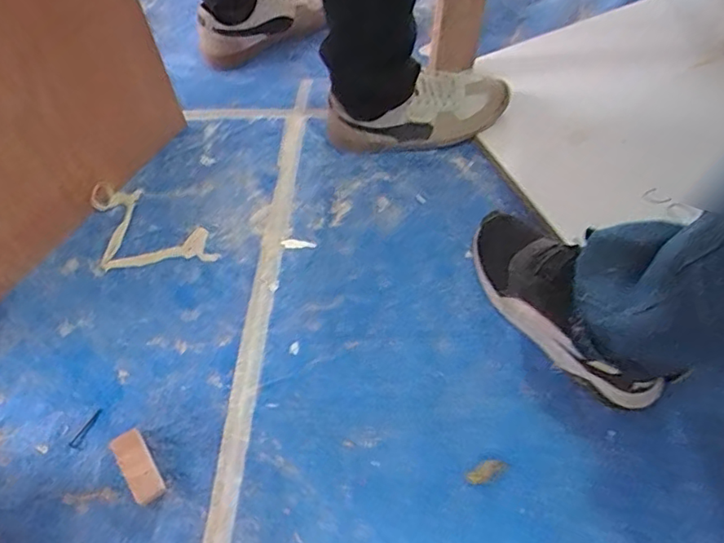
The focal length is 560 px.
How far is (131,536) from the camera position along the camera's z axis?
0.561 metres

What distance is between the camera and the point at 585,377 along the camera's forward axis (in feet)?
2.001

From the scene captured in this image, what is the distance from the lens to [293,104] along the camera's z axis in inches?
34.73

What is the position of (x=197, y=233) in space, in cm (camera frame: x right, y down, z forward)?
(-22.1, -5.1, 75.3)

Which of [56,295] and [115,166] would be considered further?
[115,166]

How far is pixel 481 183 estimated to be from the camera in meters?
0.791

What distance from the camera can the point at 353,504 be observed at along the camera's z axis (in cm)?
57.2

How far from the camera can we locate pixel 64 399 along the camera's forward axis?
2.097 ft

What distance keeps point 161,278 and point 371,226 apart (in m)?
0.283

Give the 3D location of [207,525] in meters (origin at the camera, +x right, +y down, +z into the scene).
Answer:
(-0.158, 0.259, 0.572)

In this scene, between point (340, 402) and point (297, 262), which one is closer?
point (340, 402)

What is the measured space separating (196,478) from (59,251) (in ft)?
1.214

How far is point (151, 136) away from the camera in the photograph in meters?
0.812

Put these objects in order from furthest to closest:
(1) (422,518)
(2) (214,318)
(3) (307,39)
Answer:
(3) (307,39)
(2) (214,318)
(1) (422,518)

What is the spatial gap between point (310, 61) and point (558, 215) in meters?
0.479

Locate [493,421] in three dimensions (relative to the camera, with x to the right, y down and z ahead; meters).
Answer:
(0.142, 0.162, 0.605)

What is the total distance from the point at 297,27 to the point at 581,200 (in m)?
0.548

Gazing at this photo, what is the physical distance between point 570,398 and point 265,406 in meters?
0.339

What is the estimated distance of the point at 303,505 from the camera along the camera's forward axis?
0.575 meters

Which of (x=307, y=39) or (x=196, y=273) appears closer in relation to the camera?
(x=196, y=273)

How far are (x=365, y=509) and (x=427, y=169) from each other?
1.489 ft

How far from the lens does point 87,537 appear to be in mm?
563

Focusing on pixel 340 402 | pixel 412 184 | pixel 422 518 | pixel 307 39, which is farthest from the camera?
pixel 307 39
